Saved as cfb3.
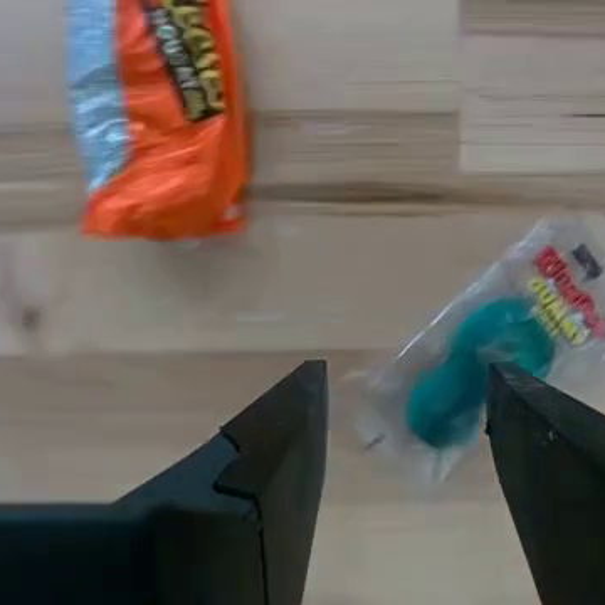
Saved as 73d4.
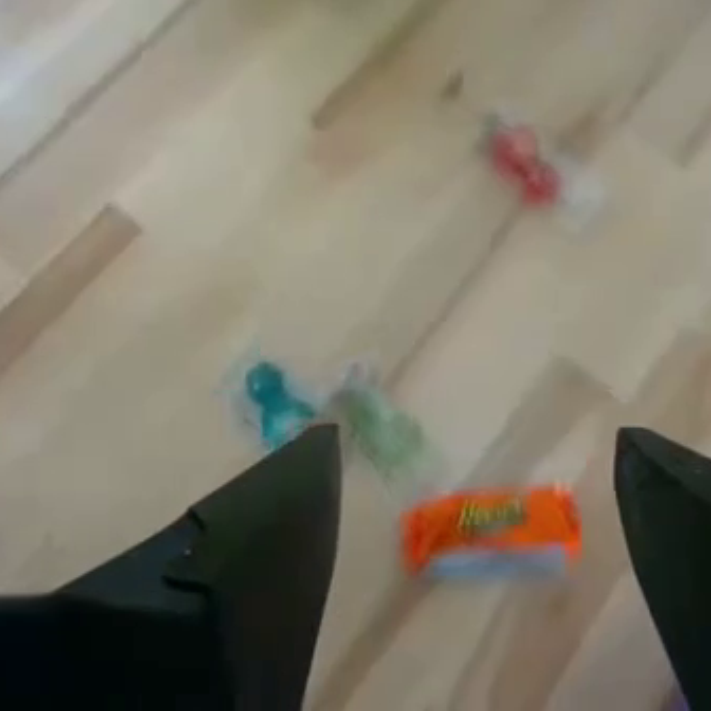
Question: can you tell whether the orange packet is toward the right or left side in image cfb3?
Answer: left

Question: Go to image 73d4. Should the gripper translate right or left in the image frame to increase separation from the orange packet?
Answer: left

